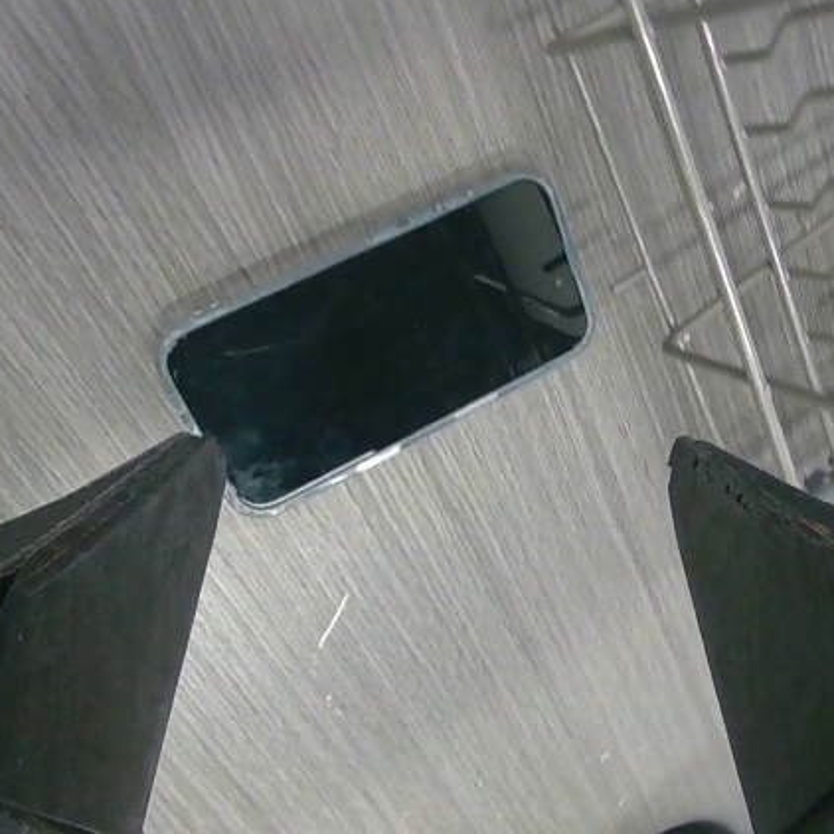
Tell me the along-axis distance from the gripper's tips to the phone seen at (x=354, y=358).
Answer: Still 9.2 cm.
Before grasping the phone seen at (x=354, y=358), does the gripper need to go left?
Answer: yes
